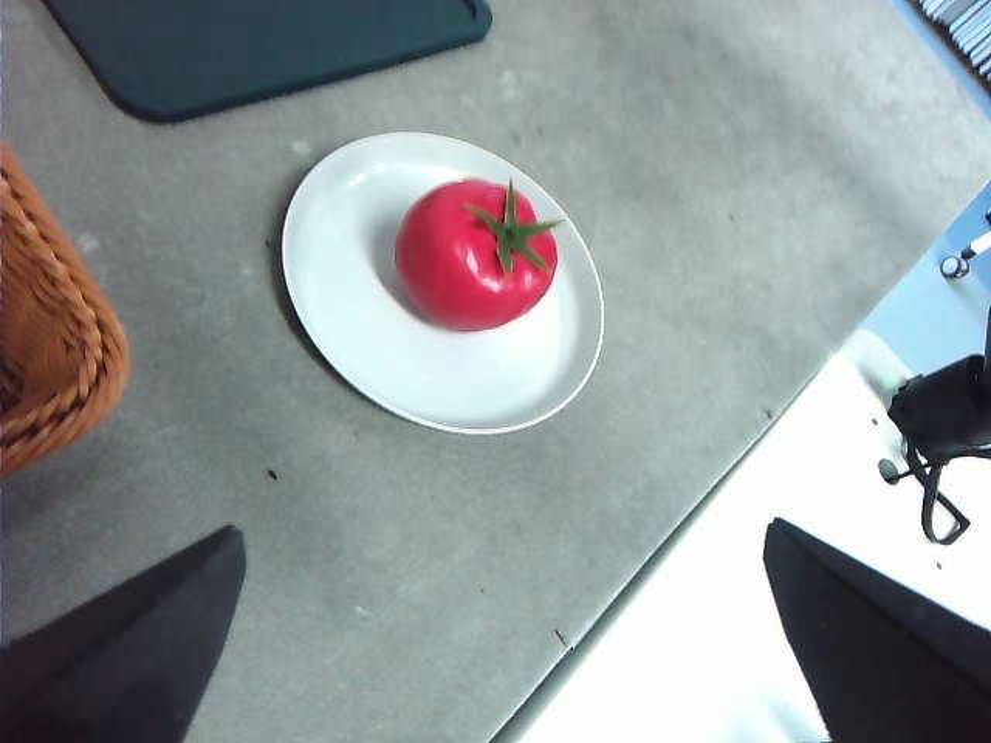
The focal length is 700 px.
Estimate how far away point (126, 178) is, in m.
0.34
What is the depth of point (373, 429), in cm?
35.1
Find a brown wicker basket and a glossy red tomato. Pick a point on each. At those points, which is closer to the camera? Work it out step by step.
Brown wicker basket: at (47, 332), depth ~ 25.9 cm
Glossy red tomato: at (468, 256), depth ~ 33.9 cm
Compare the depths: 25.9 < 33.9
Answer: brown wicker basket
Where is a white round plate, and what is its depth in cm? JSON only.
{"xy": [358, 325], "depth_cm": 36.6}
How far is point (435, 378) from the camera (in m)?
0.38
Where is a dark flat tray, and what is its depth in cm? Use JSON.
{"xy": [250, 47], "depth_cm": 40.2}
